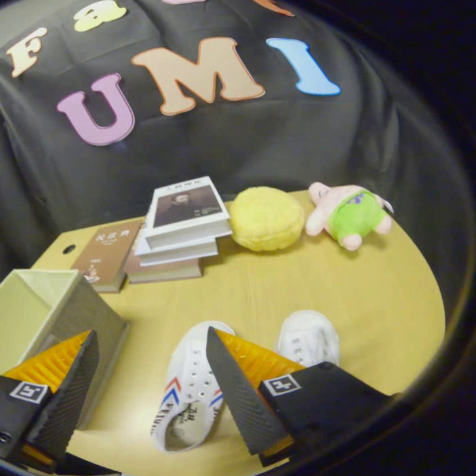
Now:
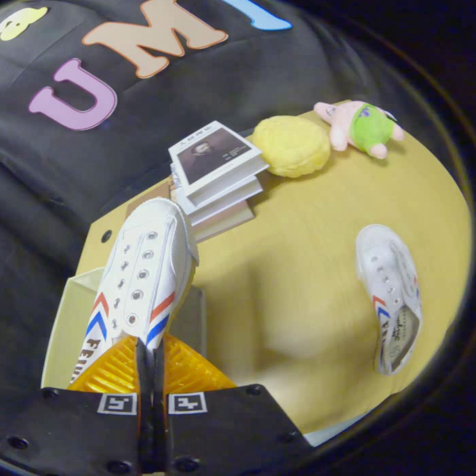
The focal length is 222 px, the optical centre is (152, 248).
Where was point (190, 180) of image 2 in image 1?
[156, 223]
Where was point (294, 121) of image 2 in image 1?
[278, 196]
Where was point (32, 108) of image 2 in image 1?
[60, 106]
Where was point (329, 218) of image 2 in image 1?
[270, 294]
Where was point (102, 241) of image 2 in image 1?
[64, 252]
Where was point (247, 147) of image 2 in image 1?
[219, 209]
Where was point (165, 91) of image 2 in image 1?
[179, 132]
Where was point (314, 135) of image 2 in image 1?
[289, 214]
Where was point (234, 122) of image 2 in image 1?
[226, 182]
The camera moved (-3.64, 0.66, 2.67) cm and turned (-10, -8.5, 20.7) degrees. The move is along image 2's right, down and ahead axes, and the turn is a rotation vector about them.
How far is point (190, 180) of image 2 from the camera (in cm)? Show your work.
Match in image 1: (156, 223)
Lens distortion: too large to triangulate
Estimated depth ~ 40.9 cm
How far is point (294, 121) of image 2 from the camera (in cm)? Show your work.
Match in image 1: (278, 196)
Lens distortion: too large to triangulate
Estimated depth ~ 30.6 cm
